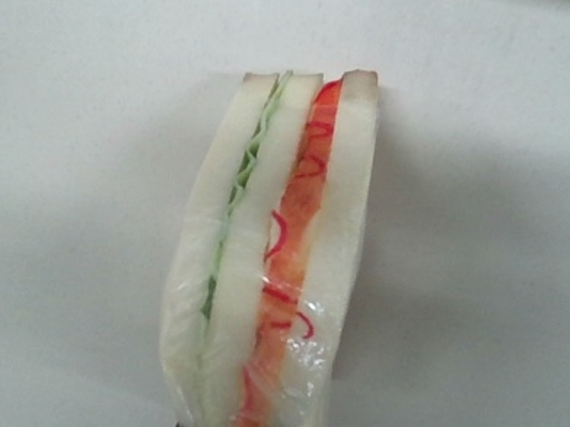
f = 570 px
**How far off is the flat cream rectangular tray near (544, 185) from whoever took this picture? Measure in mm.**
210 mm.

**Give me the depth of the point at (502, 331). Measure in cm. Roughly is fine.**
23 cm.

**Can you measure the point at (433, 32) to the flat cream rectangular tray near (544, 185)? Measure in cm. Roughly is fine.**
7 cm.

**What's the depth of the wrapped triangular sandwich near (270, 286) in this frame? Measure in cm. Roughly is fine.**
13 cm.

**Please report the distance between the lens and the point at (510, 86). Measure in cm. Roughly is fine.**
20 cm.

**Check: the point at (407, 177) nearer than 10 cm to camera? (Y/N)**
N.

